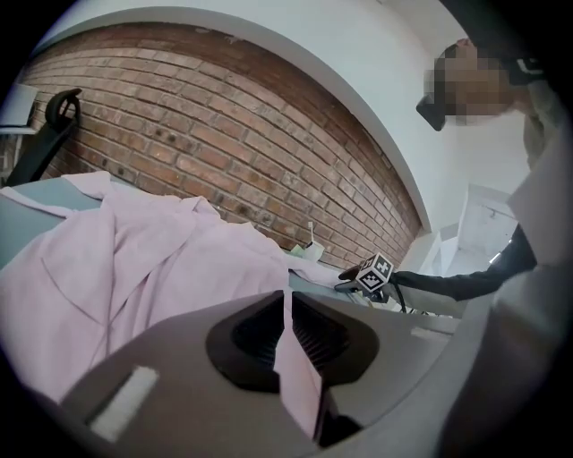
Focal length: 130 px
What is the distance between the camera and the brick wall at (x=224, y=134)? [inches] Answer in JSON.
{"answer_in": 15.0}
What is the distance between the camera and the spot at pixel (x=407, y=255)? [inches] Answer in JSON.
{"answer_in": 43.3}
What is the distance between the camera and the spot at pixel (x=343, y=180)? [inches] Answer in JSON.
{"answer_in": 22.9}
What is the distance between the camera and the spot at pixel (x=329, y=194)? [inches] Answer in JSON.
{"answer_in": 23.0}
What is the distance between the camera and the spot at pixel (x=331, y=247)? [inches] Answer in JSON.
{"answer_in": 27.1}
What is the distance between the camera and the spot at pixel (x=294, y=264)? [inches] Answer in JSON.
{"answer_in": 17.6}
